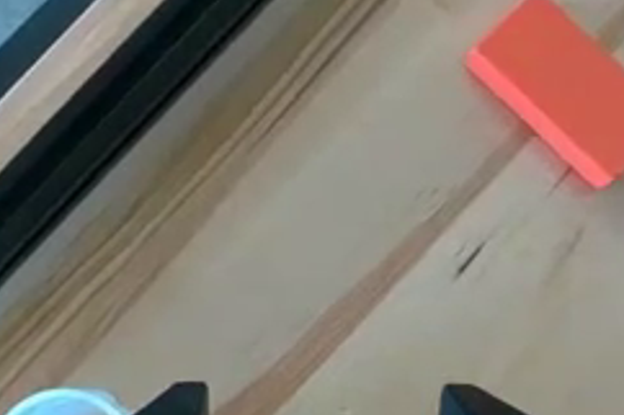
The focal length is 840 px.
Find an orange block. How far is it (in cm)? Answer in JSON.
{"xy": [540, 63], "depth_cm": 26.2}
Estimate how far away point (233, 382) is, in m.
0.273
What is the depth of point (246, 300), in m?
0.275
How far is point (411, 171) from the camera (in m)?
0.276
